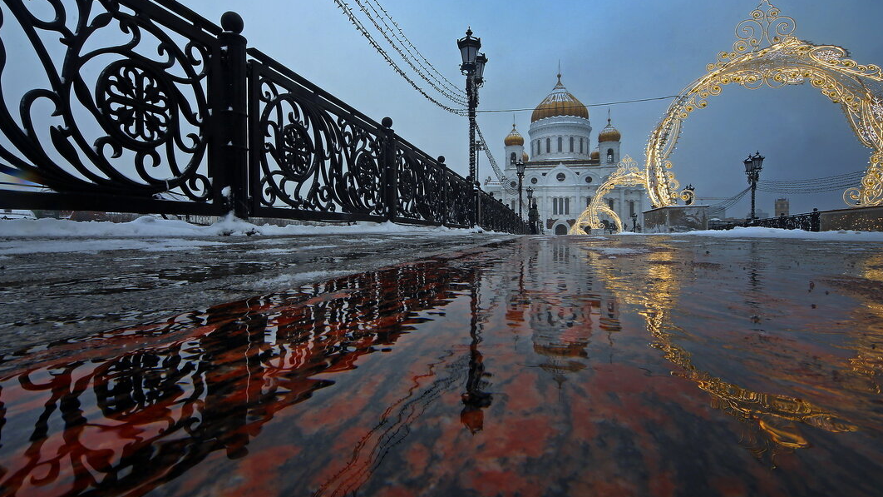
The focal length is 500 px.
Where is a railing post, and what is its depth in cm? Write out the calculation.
Location: (231, 121)
Endpoints: (231, 11), (231, 211)
Apparent size = 211 − 11 = 200 px
True size ≈ 144.2 cm
Distance = focal length × true size ÷ apparent size = 500 × 144.2 ÷ 200 = 360.5 cm
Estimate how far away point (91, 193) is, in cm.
266.7
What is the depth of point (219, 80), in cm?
355.9
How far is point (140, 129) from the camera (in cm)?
299.1
